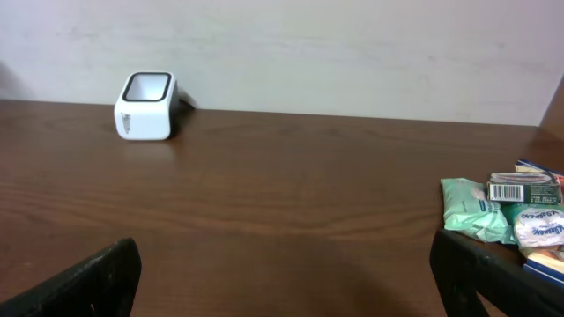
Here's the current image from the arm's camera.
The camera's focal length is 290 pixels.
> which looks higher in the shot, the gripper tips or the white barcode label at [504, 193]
The white barcode label at [504, 193] is higher in the shot.
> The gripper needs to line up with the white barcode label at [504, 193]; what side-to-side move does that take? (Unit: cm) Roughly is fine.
The lateral move that lines the hand up with the white barcode label at [504, 193] is 26 centimetres right.
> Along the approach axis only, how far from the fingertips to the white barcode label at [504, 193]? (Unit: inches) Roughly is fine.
Looking down the gripper's axis, the fingertips are behind the white barcode label at [504, 193] by 8 inches.
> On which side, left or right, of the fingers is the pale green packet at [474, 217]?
In this image, the pale green packet at [474, 217] sits on the gripper's right.
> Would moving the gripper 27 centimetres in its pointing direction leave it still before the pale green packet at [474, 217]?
nope
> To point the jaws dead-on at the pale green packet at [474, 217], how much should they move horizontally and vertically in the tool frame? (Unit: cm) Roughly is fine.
The alignment correction needed for the pale green packet at [474, 217] in the gripper's frame is 22 centimetres right and 12 centimetres down.
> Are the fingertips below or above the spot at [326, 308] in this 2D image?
The fingertips appear above the spot at [326, 308] in the 2D image.
